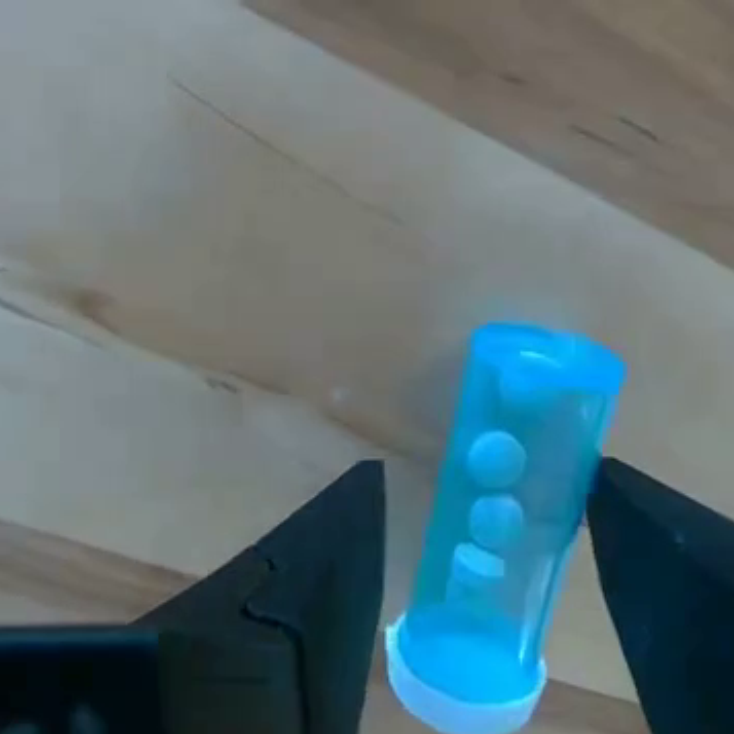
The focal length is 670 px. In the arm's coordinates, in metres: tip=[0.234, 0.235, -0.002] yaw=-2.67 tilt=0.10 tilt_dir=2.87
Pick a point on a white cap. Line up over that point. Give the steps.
White cap: at (447, 710)
Going straight down, the gripper lands at: (498, 484)
Error right in the image ~ -0.009 m
Error up in the image ~ -0.030 m
Image right, in the arm's axes = (cos(yaw), sin(yaw)) = (cos(-2.67), sin(-2.67)) = (-0.891, -0.454)
Image up, in the arm's axes = (-sin(yaw), cos(yaw)) = (0.454, -0.891)
Move = error right * image right + error up * image up = -0.009 * (-0.891, -0.454) + (-0.030) * (0.454, -0.891) = (-0.006, 0.031) m
Goal = tip + move = (0.234, 0.235) + (-0.006, 0.031) = (0.228, 0.266) m
Distance to move = sqrt((-0.006)**2 + 0.031**2) = 0.032 m
Already lined up (within 0.02 m)? 0.032 >= 0.02, so no
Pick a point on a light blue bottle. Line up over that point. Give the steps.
Light blue bottle: at (541, 379)
Going straight down, the gripper lands at: (498, 484)
Error right in the image ~ 0.005 m
Error up in the image ~ 0.021 m
Image right, in the arm's axes = (cos(yaw), sin(yaw)) = (cos(-2.67), sin(-2.67)) = (-0.891, -0.454)
Image up, in the arm's axes = (-sin(yaw), cos(yaw)) = (0.454, -0.891)
Move = error right * image right + error up * image up = 0.005 * (-0.891, -0.454) + 0.021 * (0.454, -0.891) = (0.005, -0.021) m
Goal = tip + move = (0.234, 0.235) + (0.005, -0.021) = (0.239, 0.214) m
Distance to move = sqrt(0.005**2 + (-0.021)**2) = 0.022 m
Already lined up (within 0.02 m)? 0.022 >= 0.02, so no
